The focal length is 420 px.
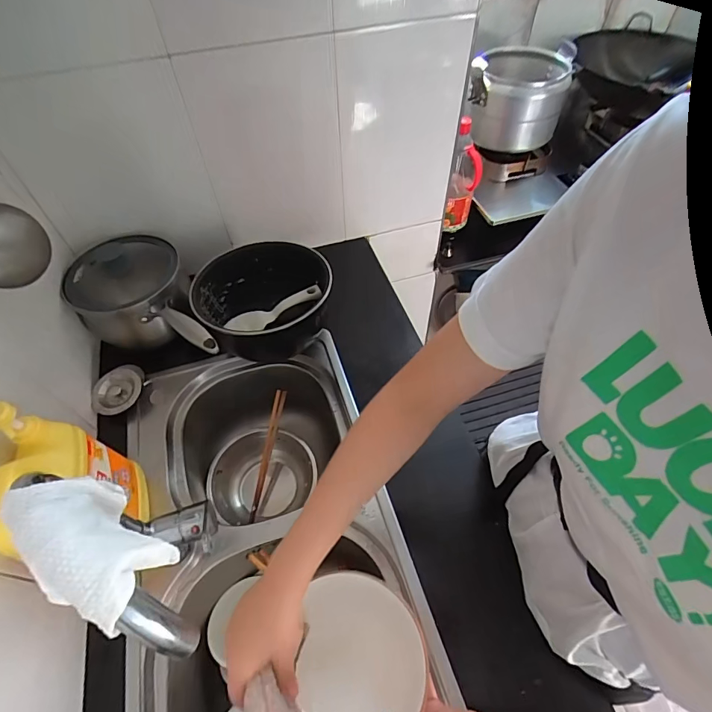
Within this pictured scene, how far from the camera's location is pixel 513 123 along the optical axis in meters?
1.036

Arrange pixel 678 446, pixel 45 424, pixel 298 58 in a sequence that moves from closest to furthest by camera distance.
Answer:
pixel 678 446 < pixel 45 424 < pixel 298 58

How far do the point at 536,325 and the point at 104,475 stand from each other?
0.520m

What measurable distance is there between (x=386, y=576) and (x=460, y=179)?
2.941 ft

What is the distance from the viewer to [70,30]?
68.5 centimetres

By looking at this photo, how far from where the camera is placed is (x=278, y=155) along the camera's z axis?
1.083 m

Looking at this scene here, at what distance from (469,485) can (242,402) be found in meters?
0.481

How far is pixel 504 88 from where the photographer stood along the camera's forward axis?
982 millimetres

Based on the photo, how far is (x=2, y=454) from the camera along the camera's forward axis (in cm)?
44.5

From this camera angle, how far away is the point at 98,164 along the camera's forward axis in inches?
28.47

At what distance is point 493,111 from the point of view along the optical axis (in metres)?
1.021

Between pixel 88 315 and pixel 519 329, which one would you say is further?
pixel 88 315

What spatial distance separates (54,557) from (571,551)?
44.6 centimetres

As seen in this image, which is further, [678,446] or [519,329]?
[519,329]

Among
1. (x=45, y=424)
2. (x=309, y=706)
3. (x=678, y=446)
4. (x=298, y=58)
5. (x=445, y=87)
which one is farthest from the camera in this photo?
(x=445, y=87)

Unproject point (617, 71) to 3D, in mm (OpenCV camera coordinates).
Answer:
(688, -749, 1093)

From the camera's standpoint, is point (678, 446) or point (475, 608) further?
point (475, 608)

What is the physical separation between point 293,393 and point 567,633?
60.7 cm

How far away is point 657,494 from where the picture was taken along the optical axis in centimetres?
25.8

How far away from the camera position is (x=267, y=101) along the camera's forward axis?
0.811 meters

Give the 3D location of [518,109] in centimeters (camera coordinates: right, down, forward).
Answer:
(39.2, -59.5, 100.2)

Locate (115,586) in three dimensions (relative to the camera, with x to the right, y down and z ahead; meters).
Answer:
(-0.148, 0.142, 0.256)

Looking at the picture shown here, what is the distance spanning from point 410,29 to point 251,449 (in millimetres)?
814
